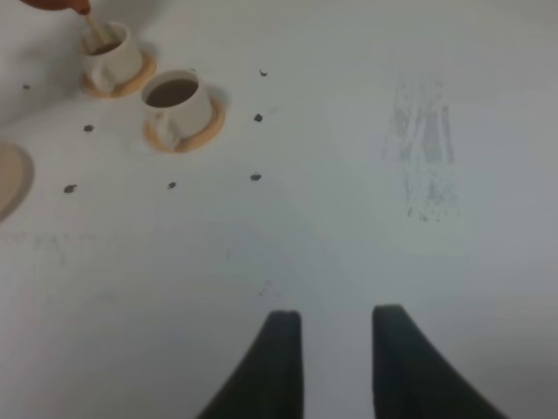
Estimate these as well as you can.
Centering the tool tip on the handle at (169, 138) calls for a sideways translation of 12.2 cm to the left.
The forward offset of the handle at (169, 138) from the gripper's fingertips along the gripper's axis is 38.0 cm.
